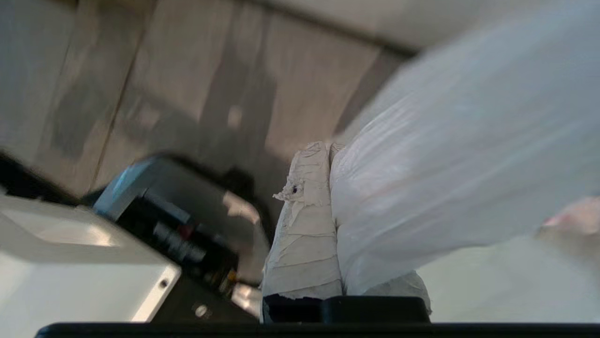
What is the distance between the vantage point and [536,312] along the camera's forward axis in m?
0.704

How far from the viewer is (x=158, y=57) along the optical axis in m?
0.944

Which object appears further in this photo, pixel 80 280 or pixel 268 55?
pixel 268 55

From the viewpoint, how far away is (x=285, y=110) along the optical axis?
850 millimetres

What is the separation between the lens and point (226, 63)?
35.15 inches

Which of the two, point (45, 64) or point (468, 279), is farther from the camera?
point (45, 64)

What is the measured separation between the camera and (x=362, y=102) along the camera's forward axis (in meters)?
0.803

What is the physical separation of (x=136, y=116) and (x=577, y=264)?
4.093 ft

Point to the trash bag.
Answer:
[450, 154]

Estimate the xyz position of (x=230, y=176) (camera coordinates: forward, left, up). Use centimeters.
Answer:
(87.5, 20.1, -1.7)

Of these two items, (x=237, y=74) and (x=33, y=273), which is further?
(x=237, y=74)

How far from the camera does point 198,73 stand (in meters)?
0.914

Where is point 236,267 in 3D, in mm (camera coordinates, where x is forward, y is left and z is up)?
(680, 144, -218)

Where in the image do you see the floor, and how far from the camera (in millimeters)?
[197,70], 914 millimeters

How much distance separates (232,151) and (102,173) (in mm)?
463

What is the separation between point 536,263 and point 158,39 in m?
1.202

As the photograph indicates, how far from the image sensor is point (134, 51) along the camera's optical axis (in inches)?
37.68

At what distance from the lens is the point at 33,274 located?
0.937 ft

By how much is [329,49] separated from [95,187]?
0.855 meters
